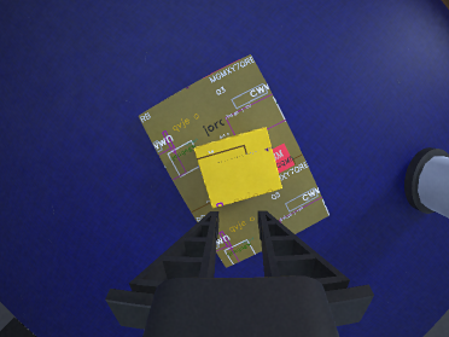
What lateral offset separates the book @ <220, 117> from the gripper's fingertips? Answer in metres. Left: 0.017 metres
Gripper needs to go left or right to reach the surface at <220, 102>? Left
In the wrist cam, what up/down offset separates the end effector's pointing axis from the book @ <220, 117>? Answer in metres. Up: 0.017 metres
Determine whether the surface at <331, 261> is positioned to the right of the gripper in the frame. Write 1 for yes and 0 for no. 1
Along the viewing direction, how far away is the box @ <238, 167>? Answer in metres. 0.235 metres
